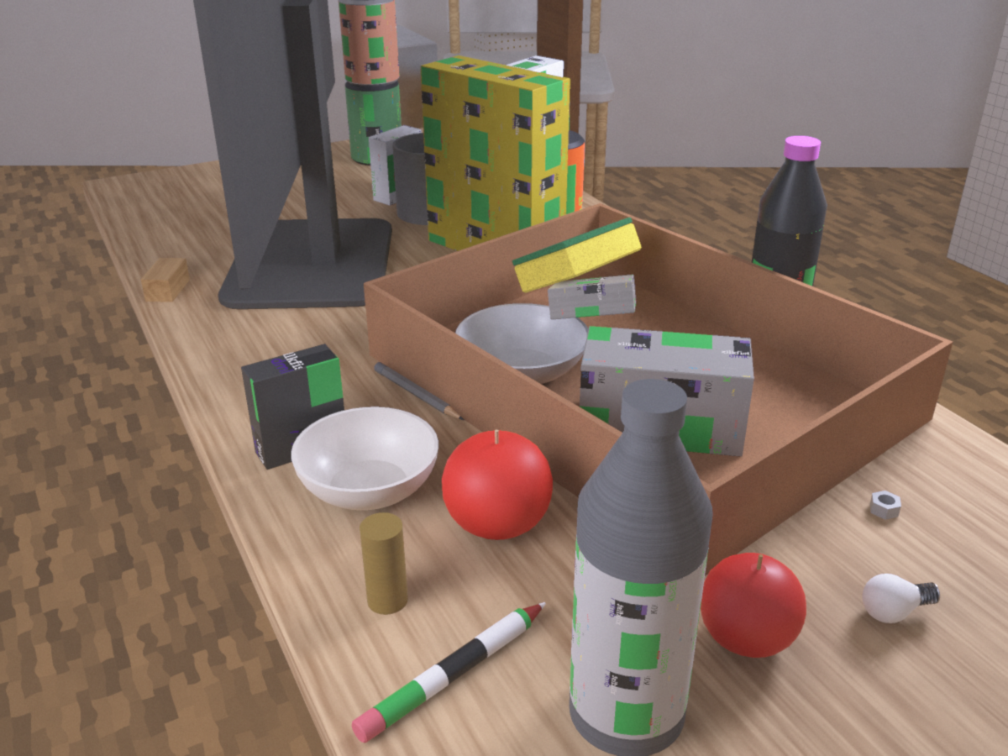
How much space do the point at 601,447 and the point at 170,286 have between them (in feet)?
1.775

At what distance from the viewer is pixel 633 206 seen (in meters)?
2.960

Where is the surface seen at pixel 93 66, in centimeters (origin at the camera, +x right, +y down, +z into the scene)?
(-130.6, -99.0, 312.7)

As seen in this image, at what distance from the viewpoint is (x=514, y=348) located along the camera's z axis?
91.9 cm

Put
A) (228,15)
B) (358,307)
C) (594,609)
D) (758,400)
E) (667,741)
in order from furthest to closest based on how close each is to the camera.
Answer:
(358,307) → (758,400) → (228,15) → (667,741) → (594,609)

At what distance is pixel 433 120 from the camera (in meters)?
1.068

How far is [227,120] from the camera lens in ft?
2.343

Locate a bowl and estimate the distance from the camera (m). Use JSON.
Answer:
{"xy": [365, 457], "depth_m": 0.776}

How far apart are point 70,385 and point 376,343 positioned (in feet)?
4.709

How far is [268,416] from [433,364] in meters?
0.155

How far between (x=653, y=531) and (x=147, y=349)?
6.484ft

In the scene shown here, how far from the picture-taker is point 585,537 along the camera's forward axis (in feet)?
1.594

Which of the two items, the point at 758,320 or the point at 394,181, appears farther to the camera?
the point at 394,181

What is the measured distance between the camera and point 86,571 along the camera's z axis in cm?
160.1

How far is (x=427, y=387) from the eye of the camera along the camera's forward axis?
0.860m

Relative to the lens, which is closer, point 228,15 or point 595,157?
point 228,15

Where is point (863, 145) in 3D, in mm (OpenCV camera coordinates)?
(1173, -758, 3209)

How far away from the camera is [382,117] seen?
1.342 m
